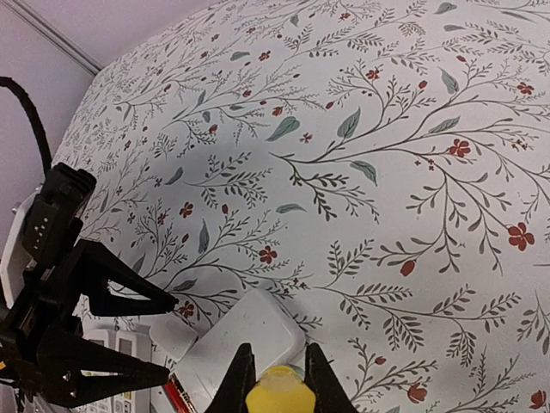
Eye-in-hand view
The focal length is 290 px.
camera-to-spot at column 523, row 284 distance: 12.9 centimetres.
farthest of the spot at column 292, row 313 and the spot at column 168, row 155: The spot at column 168, row 155.
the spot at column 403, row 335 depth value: 15.5 centimetres.
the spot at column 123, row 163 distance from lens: 37.6 centimetres.
